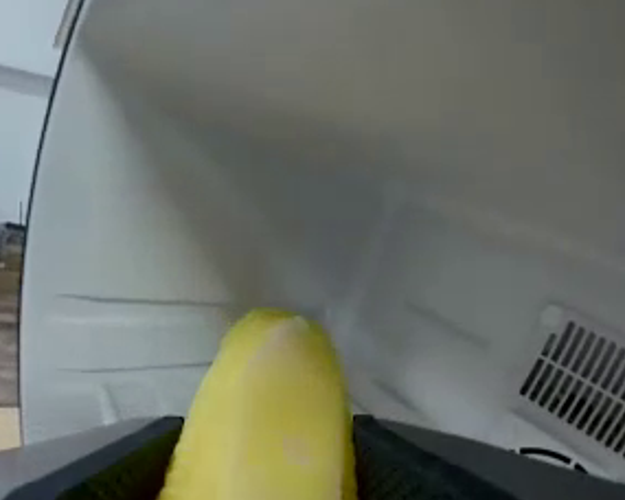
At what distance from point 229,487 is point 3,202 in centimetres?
282.7

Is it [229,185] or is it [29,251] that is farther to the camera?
[229,185]

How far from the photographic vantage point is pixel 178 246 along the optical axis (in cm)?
13.5

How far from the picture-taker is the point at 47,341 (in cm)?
11.1

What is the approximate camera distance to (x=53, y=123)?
90 mm

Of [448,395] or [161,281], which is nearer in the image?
[161,281]

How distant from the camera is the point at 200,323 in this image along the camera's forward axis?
15.7cm

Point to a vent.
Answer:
[612,382]

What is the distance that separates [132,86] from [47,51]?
269.5 cm

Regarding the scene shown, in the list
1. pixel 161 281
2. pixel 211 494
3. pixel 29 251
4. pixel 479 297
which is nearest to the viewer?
pixel 211 494

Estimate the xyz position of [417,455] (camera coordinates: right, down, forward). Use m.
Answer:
(0.028, 0.052, 0.076)

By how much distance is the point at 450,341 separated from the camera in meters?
0.183

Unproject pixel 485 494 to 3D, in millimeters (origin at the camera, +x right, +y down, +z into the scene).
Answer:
(38, 51, 58)

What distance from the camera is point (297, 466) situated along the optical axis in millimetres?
78

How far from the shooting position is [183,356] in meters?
0.158

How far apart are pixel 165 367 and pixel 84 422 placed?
0.051 meters

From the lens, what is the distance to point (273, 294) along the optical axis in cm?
18.0

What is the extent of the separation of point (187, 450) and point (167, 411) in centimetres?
8.5
